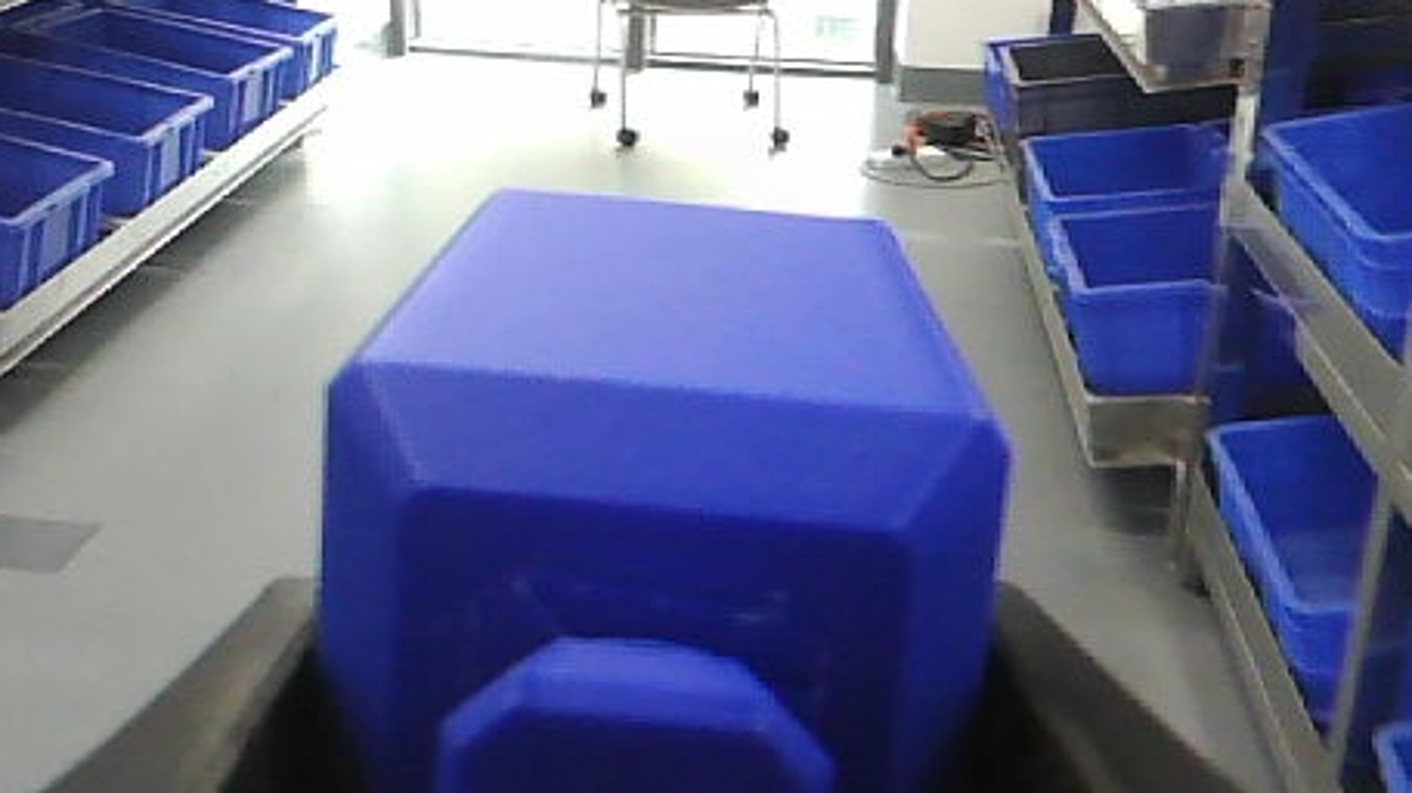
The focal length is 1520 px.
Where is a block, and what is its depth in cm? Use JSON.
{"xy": [667, 515], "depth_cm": 9.4}
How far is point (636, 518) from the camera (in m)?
0.094
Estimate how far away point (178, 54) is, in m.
3.565
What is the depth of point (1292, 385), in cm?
207.3
